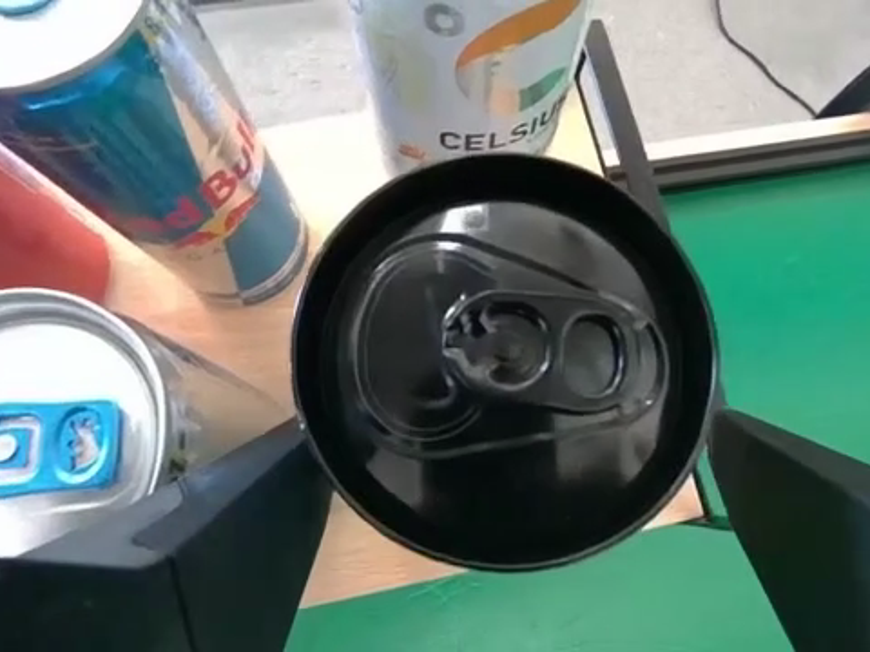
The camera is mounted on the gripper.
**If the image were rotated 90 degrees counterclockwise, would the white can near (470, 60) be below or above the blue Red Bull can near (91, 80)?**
above

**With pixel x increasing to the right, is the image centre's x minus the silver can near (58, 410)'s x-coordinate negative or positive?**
positive

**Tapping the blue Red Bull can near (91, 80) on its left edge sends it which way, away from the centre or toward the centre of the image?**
toward the centre

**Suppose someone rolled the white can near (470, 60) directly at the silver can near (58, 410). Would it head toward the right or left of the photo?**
left

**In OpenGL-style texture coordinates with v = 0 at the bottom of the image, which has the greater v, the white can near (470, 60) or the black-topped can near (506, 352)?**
the white can

